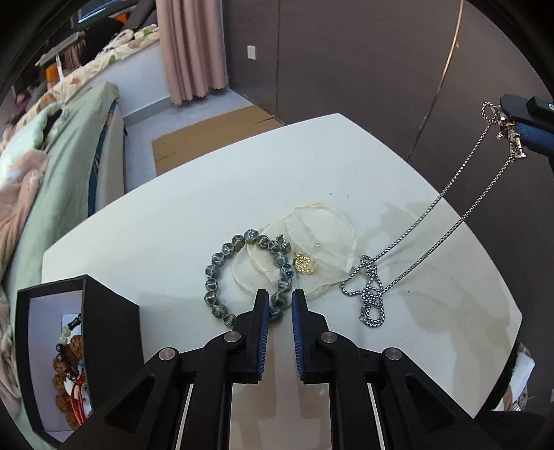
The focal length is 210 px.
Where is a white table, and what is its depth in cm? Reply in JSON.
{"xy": [156, 225], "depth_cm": 16.4}
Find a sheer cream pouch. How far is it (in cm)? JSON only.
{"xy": [319, 239], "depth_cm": 15.7}
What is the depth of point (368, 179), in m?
0.19
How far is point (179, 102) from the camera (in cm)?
112.5
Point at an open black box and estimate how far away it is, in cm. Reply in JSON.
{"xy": [104, 312], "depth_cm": 8.6}
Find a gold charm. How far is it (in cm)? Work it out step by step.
Position in the image: (304, 265)
Edge pixels: (293, 258), (314, 271)
Span in the image = √((314 - 293)² + (271 - 258)²) = 25 px
True span ≈ 1.7 cm
Distance from the camera = focal length × true span / span in the image = 210 × 1.7 / 25 = 14.3 cm
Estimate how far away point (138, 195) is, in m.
0.18
